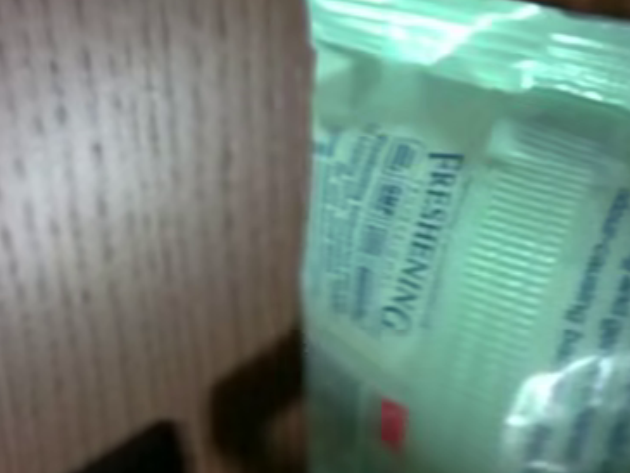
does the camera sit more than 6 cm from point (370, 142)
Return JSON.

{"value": true}

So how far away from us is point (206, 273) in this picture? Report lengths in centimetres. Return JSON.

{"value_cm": 10.0}

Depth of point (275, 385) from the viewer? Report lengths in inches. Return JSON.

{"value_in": 4.1}

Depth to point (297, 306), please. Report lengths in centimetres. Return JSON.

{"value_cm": 9.9}

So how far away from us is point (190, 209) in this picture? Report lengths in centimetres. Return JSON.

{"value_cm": 9.7}

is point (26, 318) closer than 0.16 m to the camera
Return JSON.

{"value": true}

